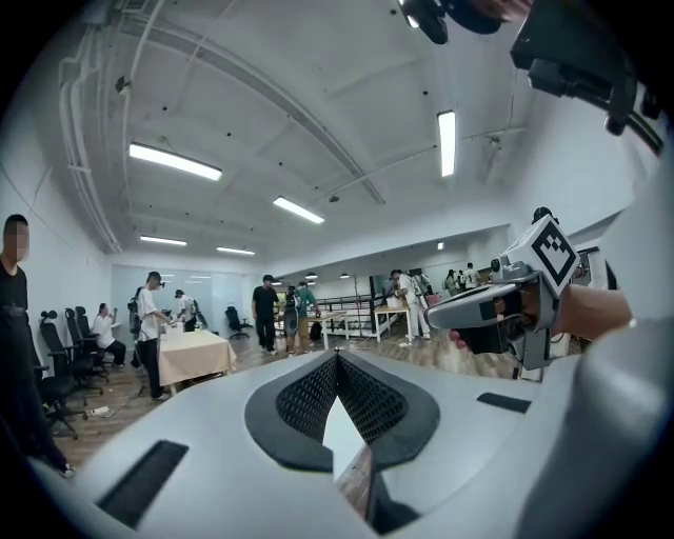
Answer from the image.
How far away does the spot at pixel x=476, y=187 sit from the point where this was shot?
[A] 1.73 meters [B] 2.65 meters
B

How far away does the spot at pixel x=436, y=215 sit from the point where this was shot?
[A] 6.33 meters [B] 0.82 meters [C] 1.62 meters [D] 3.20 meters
D

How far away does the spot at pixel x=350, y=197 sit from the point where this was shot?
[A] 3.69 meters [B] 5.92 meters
A

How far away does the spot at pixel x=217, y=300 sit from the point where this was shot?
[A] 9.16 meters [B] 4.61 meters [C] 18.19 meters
B

